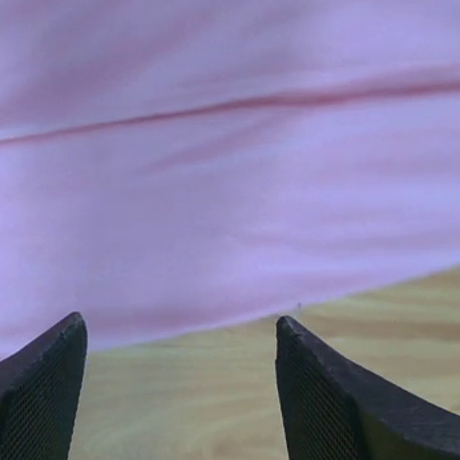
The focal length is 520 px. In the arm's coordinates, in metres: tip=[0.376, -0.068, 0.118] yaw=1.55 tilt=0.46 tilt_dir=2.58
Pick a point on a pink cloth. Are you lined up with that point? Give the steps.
Pink cloth: pixel (164, 134)
Going straight down, the gripper lands at: (123, 198)
Error right in the picture ~ 0.019 m
Error up in the picture ~ 0.029 m
Picture right, in the arm's axes = (cos(yaw), sin(yaw)) = (cos(1.55), sin(1.55)) = (0.021, 1.000)
Picture up, in the arm's axes = (-sin(yaw), cos(yaw)) = (-1.000, 0.021)
Move = error right * picture right + error up * picture up = 0.019 * (0.021, 1.000) + 0.029 * (-1.000, 0.021) = (-0.029, 0.020) m
Goal = tip + move = (0.376, -0.068) + (-0.029, 0.020) = (0.347, -0.048) m
Length of the move = sqrt((-0.029)**2 + 0.020**2) = 0.035 m
Lined up (within 0.02 m)? 0.035 >= 0.02, so no
